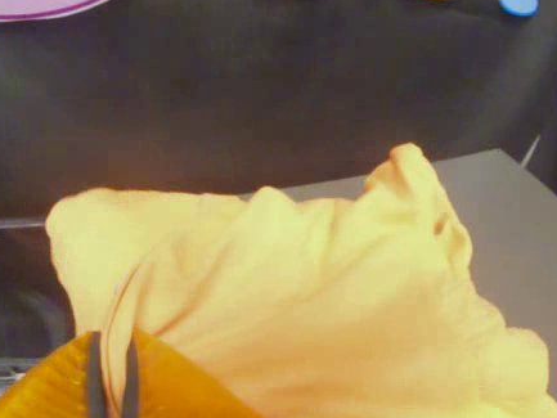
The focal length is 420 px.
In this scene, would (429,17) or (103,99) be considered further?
(429,17)

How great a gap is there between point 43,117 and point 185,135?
0.17m

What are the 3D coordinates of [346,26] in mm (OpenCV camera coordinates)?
(95, -231, 446)

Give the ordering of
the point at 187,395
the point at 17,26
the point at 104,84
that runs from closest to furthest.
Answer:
the point at 187,395 < the point at 17,26 < the point at 104,84

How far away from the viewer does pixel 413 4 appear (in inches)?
17.97

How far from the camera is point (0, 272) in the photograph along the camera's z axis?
233 mm

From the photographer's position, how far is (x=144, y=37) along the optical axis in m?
0.37

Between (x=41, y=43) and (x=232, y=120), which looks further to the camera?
(x=232, y=120)

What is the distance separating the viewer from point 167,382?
109 millimetres

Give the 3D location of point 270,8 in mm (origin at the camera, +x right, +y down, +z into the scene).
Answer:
(7, -234, 396)

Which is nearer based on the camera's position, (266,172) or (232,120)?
(232,120)

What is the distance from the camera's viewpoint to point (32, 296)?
26.1cm

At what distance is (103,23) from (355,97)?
0.33m

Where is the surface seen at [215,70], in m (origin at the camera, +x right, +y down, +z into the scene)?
(-0.061, -0.171, 0.431)

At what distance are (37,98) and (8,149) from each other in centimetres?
8.6

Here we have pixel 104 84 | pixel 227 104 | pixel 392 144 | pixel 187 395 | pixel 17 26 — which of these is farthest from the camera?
pixel 392 144

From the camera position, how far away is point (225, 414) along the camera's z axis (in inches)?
3.81

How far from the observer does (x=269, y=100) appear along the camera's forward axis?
0.49 m

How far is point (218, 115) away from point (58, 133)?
187 millimetres

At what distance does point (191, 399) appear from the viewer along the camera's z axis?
10.2cm

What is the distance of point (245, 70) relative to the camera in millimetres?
444

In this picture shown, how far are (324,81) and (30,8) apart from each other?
0.35 meters

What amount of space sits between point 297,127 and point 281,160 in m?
0.06
